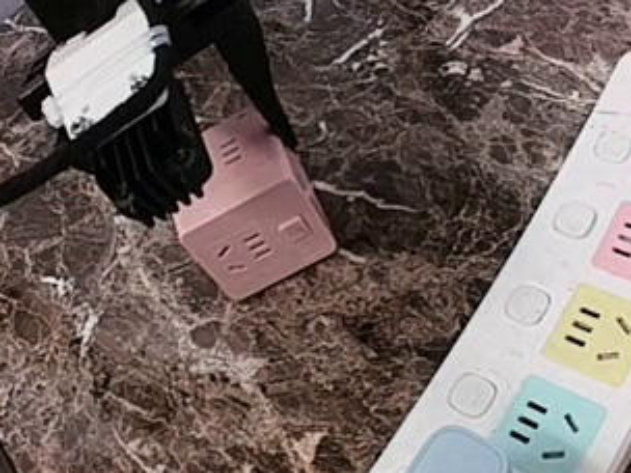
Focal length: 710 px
[request] Does the pink cube plug at (254, 214) measure less than 14 centimetres from side to side?
[reply] yes
[request] Looking at this photo, is the white power strip at (596, 347) or the pink cube plug at (254, 214) farther from where the picture was taken?
[reply] pink cube plug
